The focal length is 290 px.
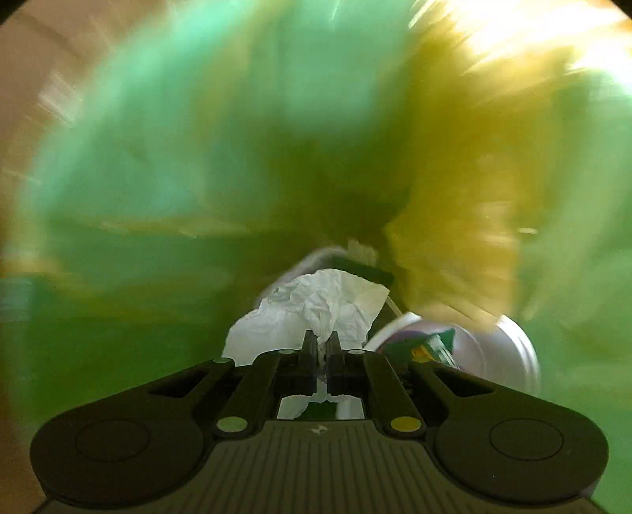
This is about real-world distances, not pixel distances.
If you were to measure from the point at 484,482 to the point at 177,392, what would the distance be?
7.4cm

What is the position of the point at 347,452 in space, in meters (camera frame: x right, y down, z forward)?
(0.005, 0.032, 0.045)

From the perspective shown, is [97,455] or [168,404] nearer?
[97,455]

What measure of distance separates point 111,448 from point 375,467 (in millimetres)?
48

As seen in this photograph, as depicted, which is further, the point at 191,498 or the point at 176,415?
the point at 176,415

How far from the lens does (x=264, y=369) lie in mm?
79

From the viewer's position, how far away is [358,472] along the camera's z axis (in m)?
0.040

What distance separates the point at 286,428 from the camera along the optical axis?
0.172 feet

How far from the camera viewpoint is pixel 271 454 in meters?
0.043

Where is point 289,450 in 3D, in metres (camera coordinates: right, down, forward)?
(-0.005, 0.032, 0.045)

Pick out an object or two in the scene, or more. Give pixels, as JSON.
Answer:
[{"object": "bin", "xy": [158, 158]}, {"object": "cup", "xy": [494, 348]}, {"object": "crumpled white tissue", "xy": [316, 312]}]

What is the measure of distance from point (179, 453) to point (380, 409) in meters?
0.043

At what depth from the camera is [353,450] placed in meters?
0.045

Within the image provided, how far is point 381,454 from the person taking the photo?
4.4cm

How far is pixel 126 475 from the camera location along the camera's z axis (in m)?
0.032

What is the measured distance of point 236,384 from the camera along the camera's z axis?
7.9cm
